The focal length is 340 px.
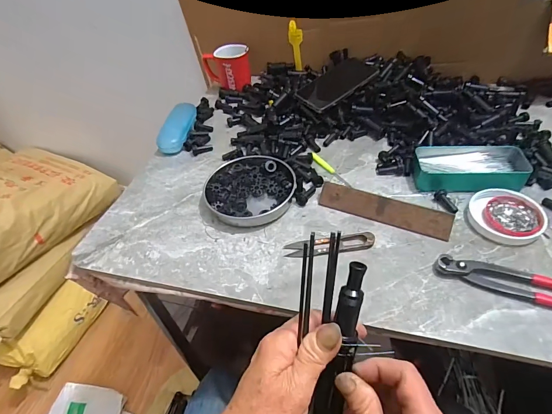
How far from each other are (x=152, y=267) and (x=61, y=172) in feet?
3.257

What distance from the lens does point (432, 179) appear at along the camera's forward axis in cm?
51.4

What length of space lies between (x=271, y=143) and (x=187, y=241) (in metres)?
0.246

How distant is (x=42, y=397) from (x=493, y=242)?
1.395 m

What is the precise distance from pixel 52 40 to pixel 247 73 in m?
1.166

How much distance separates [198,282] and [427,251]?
0.299 meters

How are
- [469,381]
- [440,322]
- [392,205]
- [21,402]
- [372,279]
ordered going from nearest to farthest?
[440,322], [372,279], [392,205], [469,381], [21,402]

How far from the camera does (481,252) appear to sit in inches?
17.01

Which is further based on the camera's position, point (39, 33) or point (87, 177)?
point (39, 33)

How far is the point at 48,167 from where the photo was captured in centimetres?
122.1

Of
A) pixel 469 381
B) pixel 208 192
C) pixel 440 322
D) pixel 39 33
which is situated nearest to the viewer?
pixel 440 322

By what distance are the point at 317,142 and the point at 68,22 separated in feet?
4.745

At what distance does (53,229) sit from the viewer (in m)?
1.102

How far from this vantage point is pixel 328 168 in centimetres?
56.9

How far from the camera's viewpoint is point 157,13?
5.541 ft

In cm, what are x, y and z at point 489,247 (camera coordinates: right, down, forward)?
(27.7, 5.3, 43.5)

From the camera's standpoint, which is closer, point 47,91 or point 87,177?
point 87,177

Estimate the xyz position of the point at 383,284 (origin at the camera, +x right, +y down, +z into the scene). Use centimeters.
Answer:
(13.0, 9.4, 40.8)

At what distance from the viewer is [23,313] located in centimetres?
103.3

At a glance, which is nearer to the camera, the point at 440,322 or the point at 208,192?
the point at 440,322

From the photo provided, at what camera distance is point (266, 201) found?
54.1 cm

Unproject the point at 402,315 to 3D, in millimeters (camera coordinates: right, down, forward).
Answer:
(143, 122, 379)

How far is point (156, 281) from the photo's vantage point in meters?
0.443
